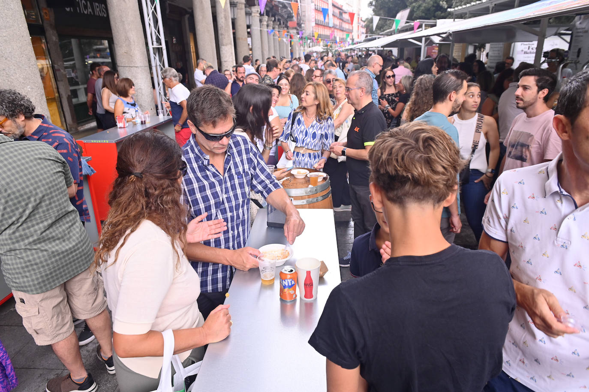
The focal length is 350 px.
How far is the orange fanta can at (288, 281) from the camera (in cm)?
177.7
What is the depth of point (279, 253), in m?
2.16
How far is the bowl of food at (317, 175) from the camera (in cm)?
352.7
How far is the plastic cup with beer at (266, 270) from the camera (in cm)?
197.7
